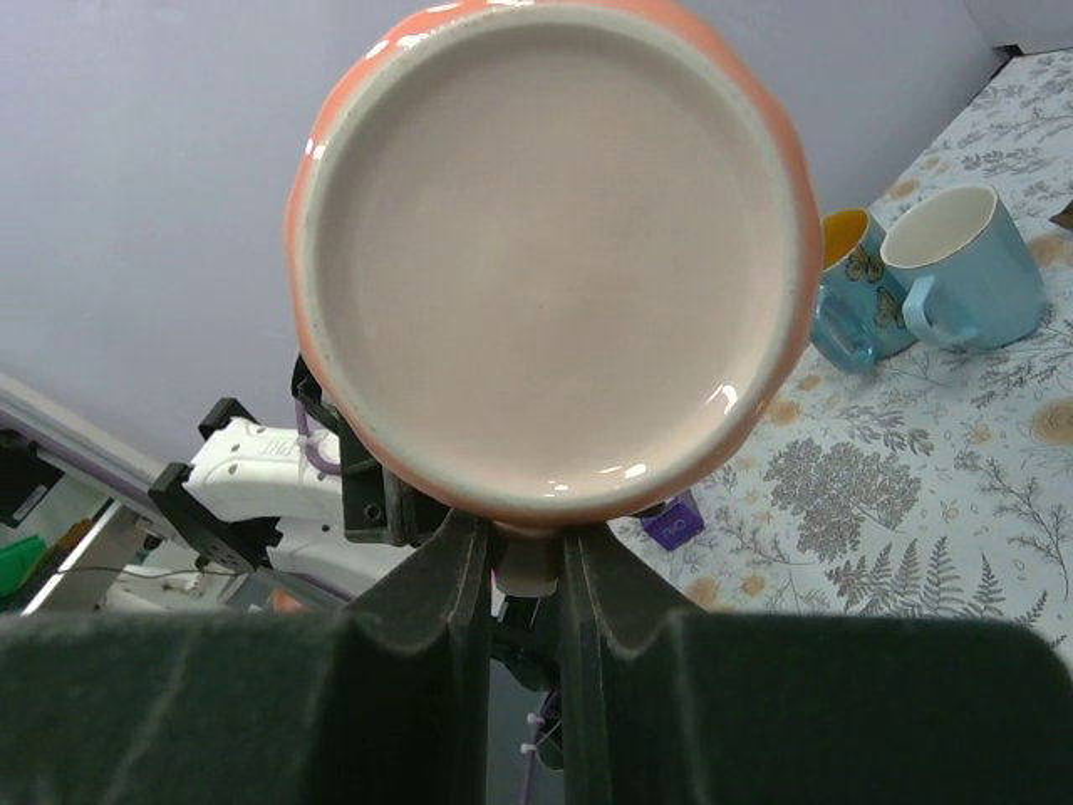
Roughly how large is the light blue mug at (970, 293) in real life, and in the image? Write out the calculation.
Physical size ≈ 12.4 cm
Opposite edges: (925, 202), (997, 346)
Size in the image = √((997 - 925)² + (346 - 202)²) = 161 px
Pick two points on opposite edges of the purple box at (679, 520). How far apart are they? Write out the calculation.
Physical size ≈ 4.9 cm
Opposite edges: (653, 536), (696, 510)
Size in the image = √((696 - 653)² + (536 - 510)²) = 50 px
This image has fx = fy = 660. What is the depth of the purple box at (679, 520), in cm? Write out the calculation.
Distance from the camera = focal length × physical size / size in the image = 660 × 4.9 / 50 = 64.7 cm
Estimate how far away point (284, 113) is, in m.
0.663
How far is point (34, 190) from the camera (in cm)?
64.7
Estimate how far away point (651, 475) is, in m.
0.097
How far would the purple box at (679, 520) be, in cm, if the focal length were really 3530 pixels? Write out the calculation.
Distance from the camera = focal length × physical size / size in the image = 3530 × 4.9 / 50 = 345.9 cm
